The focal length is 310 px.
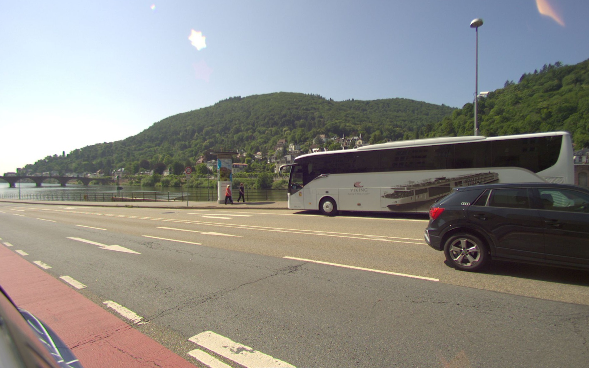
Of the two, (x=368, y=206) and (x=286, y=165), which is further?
(x=286, y=165)

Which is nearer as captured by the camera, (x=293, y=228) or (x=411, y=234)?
(x=411, y=234)

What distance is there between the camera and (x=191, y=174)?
2496 cm

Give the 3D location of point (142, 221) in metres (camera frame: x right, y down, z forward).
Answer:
(-7.47, 1.91, 15.48)

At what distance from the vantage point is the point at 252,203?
2663 centimetres

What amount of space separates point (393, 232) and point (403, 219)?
202 inches

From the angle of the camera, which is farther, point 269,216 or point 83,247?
point 269,216

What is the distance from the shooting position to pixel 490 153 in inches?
497

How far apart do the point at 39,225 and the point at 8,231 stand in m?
2.13

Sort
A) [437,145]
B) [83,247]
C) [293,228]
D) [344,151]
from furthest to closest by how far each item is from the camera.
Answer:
[344,151] → [437,145] → [293,228] → [83,247]

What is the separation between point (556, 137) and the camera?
11515 mm

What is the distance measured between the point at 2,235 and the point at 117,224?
3972 mm

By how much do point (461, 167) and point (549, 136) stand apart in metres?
3.11

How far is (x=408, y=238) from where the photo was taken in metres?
8.97

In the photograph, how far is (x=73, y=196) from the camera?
42.3m

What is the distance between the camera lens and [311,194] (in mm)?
17260

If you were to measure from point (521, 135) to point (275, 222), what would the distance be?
1077cm

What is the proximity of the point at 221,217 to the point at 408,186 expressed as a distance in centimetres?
998

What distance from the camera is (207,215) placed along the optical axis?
18614mm

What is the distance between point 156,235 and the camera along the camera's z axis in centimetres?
1079

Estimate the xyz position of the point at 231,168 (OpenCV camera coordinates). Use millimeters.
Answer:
(-5018, -1187, 26122)

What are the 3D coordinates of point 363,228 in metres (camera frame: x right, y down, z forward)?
(2.83, 1.70, 11.82)

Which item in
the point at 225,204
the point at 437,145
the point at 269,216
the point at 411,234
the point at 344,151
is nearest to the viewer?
the point at 411,234
